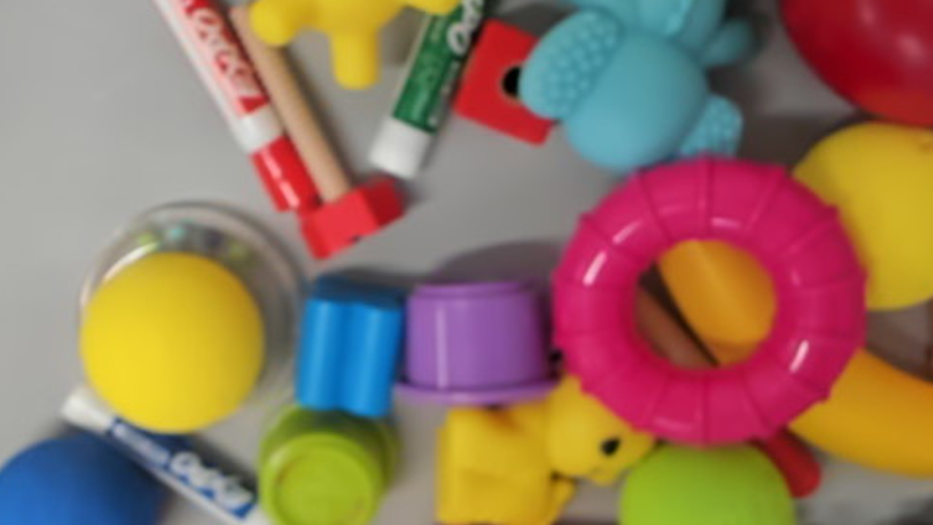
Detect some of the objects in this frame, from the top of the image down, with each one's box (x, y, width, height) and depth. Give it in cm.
1. red toy hammer: [231, 8, 173, 251], 33.5 cm
2. pink ring: [554, 158, 313, 287], 29.7 cm
3. yellow ball: [80, 253, 184, 181], 32.1 cm
4. purple cup: [397, 282, 159, 122], 33.0 cm

